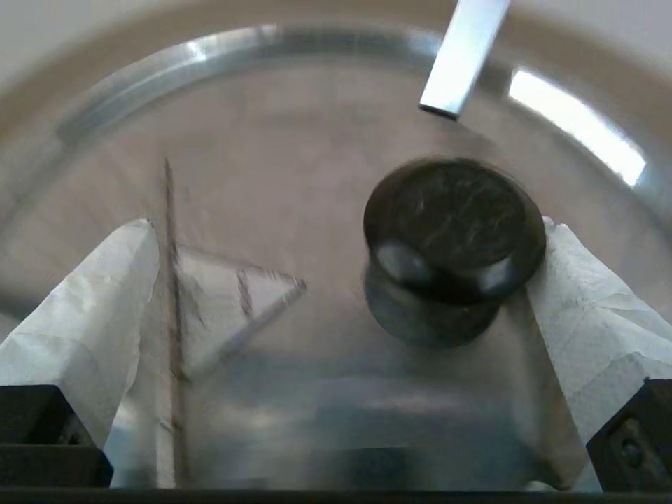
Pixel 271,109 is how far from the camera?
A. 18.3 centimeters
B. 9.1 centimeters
A
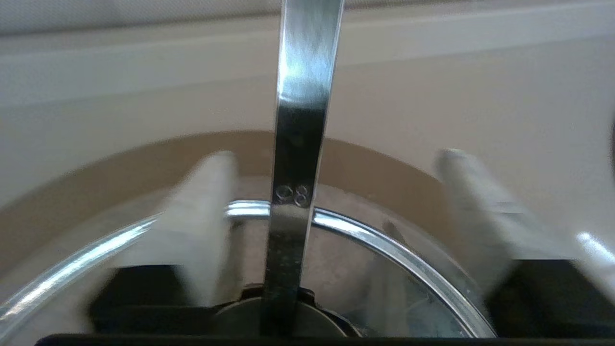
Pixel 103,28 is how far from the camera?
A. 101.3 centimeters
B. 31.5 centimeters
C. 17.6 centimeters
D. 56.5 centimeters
C
